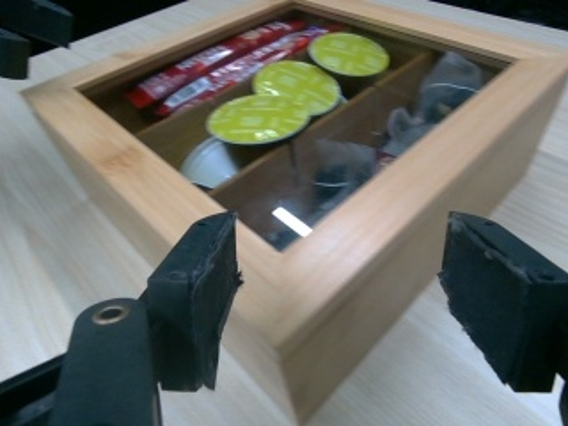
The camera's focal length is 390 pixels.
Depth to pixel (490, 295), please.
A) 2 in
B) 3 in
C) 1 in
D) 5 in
B)

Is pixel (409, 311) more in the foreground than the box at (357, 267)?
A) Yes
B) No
B)

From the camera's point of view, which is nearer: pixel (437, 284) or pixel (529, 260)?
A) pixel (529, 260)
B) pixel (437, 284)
A)

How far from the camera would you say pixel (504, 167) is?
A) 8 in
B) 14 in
A)

